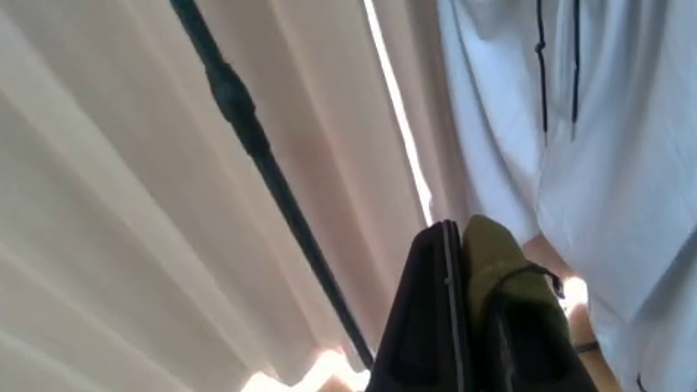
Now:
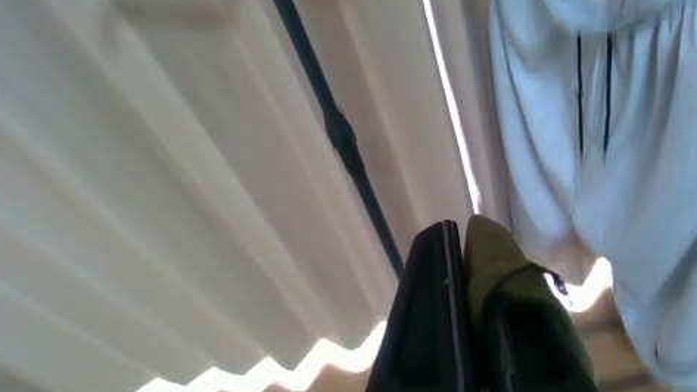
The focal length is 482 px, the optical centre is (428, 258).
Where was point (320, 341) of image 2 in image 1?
[255, 375]
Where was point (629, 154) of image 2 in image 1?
[606, 123]
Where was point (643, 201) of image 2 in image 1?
[625, 182]
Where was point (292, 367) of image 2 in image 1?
out of view
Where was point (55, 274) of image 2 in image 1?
out of view
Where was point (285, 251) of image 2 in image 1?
[197, 262]
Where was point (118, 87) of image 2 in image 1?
out of view
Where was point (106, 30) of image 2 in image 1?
out of view
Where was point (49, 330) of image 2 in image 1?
out of view
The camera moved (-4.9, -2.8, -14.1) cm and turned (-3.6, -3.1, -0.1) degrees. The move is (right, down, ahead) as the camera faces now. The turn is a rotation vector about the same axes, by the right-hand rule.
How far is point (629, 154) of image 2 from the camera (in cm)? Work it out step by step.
Same point in image 1: (606, 123)
Lens distortion: small
With the camera's turn undone = (606, 123) rotated by (3.6, 3.1, 0.1) degrees = (641, 87)
Disparity in y = 87 − 154 = -67 px
Pixels from centre = 87 − 258 = -171 px
Depth = (focal length × move down − pixels from centre × move ahead) / disparity = (482 × (-2.8) − (-171) × (-14.1)) / (-67) = (-1349.6 − 2411.1) / (-67) = -3760.7 / (-67) = 56.1 cm
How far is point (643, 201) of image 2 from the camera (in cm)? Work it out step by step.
Same point in image 1: (625, 182)
Lens distortion: small
With the camera's turn undone = (625, 182) rotated by (3.6, 3.1, 0.1) degrees = (659, 149)
Disparity in y = 149 − 201 = -52 px
Pixels from centre = 149 − 258 = -109 px
Depth = (focal length × move down − pixels from centre × move ahead) / disparity = (482 × (-2.8) − (-109) × (-14.1)) / (-52) = (-1349.6 − 1536.9) / (-52) = -2886.5 / (-52) = 55.5 cm
